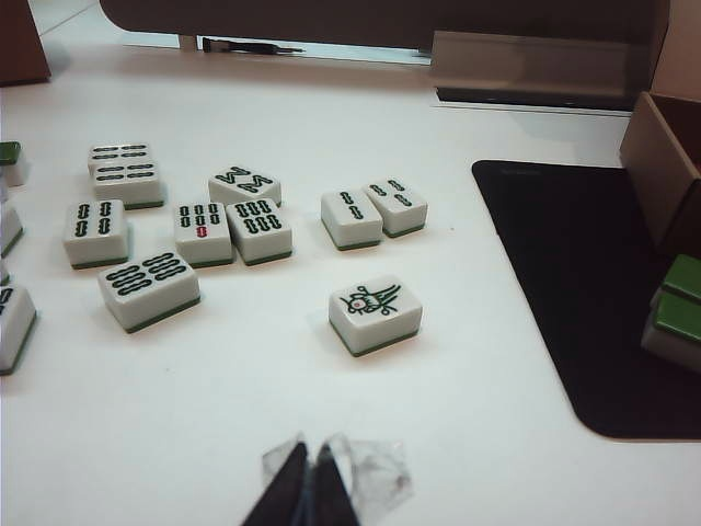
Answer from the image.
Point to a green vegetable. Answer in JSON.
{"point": null}
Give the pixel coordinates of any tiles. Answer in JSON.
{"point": [375, 313]}
